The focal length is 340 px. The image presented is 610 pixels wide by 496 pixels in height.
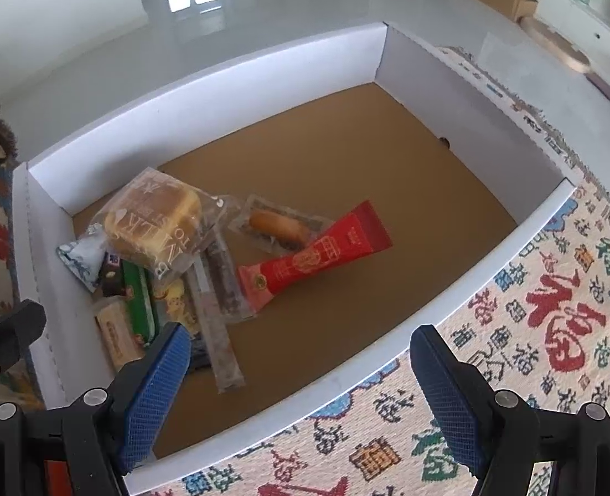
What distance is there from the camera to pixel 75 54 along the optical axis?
4.305 ft

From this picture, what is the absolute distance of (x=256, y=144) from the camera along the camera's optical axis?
14.98 inches

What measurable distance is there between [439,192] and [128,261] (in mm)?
330

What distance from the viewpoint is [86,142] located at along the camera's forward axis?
0.884ft

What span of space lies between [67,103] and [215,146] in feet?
4.69

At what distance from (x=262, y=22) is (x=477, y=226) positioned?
1.70 m

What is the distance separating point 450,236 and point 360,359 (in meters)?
0.20

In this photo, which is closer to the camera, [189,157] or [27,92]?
[189,157]

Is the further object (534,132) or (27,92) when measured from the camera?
(27,92)

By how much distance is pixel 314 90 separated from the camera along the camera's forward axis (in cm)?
40.0

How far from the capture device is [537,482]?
8.87 inches

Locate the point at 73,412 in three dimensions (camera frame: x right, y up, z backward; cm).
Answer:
(-5.7, -4.1, -6.3)

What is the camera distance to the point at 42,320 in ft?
0.36

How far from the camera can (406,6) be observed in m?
1.67

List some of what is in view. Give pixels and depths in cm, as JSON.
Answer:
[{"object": "small sausage pack", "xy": [279, 225], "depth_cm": 31.0}, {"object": "cloth", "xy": [578, 313], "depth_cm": 30.6}, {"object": "red packet", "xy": [318, 258], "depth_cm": 27.3}]

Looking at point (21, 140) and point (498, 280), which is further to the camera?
point (21, 140)

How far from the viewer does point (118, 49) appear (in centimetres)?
141.0

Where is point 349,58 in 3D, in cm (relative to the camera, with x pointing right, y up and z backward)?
(5.7, 23.7, -38.1)
